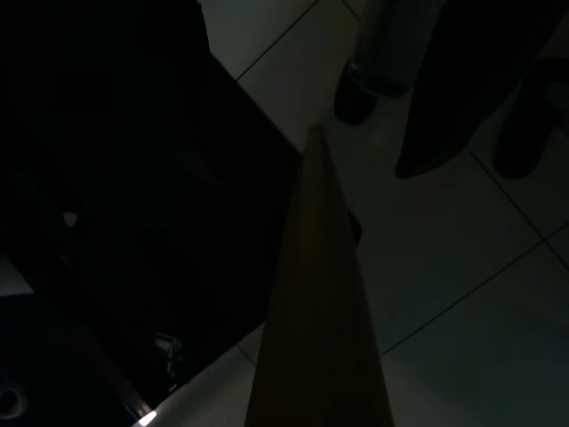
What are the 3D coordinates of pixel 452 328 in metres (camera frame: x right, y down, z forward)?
(0.328, 0.216, 0.673)

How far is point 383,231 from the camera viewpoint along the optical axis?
0.660 m

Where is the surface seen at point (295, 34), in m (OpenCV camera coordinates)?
(0.023, -0.320, 0.618)

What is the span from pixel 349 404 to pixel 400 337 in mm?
657

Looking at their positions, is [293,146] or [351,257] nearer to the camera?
[351,257]

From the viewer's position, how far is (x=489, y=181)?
61.8 centimetres

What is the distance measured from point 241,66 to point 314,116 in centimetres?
16.1

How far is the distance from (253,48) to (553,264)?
66.4 cm

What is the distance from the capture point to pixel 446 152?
90 mm

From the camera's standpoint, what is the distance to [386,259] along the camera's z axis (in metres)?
0.669

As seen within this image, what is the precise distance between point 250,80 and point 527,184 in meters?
0.524

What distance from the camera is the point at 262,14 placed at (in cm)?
62.2

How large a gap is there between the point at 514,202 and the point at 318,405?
662 millimetres

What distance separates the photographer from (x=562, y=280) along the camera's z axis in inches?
24.76

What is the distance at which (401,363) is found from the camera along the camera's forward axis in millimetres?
700

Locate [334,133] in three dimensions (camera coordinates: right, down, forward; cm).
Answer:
(9.4, -15.0, 63.8)

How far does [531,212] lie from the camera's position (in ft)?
2.020

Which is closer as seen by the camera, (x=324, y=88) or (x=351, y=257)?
(x=351, y=257)

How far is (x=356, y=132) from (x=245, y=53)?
0.244 m

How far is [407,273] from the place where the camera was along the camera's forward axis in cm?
66.8

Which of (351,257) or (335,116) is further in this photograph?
(335,116)
